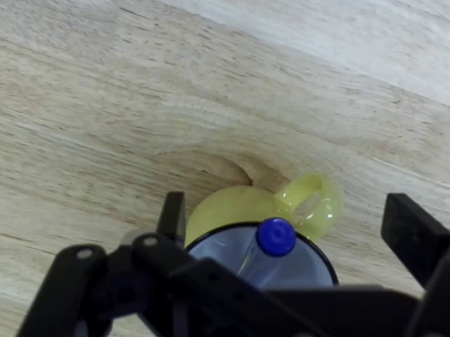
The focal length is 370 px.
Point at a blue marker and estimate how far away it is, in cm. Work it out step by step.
Position in the image: (277, 237)
Endpoints: (250, 243), (280, 257)
Apparent span = √((280 - 250)² + (257 - 243)²) = 33 px
True span ≈ 1.6 cm
Depth = focal length × true span / apparent span = 370 × 1.6 / 33 = 17.9 cm
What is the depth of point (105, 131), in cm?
26.7
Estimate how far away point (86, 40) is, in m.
0.251
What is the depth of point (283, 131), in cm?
26.7
